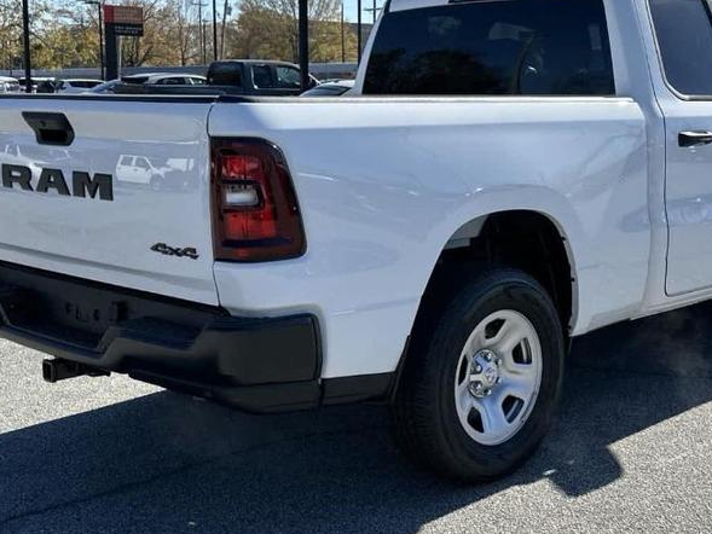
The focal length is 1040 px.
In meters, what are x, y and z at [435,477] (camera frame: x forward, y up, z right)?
(3.97, -0.80, 0.30)

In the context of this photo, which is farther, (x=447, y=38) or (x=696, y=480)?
(x=447, y=38)

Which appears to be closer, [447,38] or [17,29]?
[447,38]

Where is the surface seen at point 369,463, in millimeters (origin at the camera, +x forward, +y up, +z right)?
(4256, -797, 56)

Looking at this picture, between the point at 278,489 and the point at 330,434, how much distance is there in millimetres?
626

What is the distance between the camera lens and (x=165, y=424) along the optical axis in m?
4.78

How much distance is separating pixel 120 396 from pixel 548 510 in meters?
2.35

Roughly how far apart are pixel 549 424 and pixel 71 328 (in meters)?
1.88

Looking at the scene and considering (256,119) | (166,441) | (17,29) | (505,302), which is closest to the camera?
(256,119)

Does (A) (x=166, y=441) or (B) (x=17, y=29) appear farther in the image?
(B) (x=17, y=29)

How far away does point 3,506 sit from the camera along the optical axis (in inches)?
154

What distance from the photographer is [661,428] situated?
14.9ft

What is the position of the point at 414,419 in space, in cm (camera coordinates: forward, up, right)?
(370, -54, 21)

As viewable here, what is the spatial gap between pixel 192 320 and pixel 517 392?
1385 mm

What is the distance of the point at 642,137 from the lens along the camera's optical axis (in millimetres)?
4348

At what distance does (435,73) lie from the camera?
5.24 metres

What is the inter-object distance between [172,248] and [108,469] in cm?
129

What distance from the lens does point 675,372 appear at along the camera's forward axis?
17.6ft

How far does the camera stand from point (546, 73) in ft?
15.8

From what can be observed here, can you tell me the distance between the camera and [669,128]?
448 centimetres

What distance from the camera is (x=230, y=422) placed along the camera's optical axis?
15.8 ft

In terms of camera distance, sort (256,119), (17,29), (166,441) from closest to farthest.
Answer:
(256,119)
(166,441)
(17,29)

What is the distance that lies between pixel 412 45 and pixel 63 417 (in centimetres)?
250
